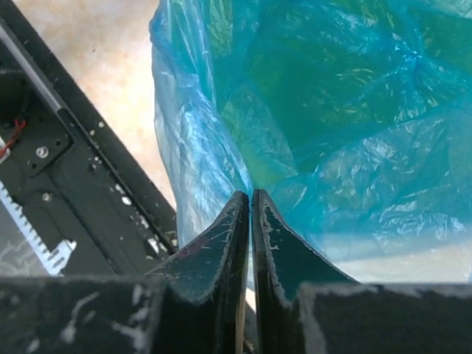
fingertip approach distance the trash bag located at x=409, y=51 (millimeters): 161
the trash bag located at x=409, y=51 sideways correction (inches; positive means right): +4
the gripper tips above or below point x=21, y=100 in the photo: below
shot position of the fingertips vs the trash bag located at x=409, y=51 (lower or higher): lower
